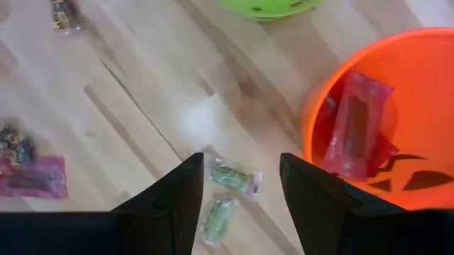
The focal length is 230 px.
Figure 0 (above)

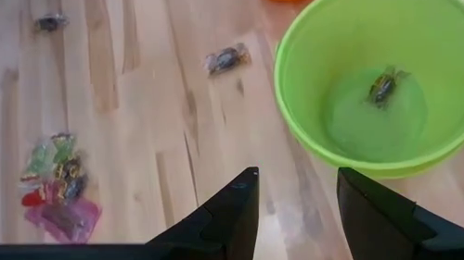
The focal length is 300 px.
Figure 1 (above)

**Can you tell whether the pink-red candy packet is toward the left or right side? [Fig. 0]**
Right.

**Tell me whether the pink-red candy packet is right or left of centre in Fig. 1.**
Left.

